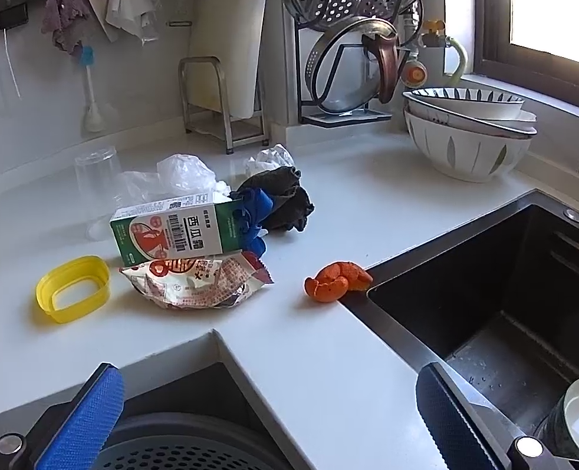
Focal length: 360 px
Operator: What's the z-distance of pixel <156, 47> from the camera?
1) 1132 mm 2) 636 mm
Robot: 2
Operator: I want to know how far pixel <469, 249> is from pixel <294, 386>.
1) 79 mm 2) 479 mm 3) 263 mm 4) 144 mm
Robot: 3
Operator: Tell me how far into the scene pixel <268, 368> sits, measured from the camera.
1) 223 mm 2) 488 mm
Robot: 1
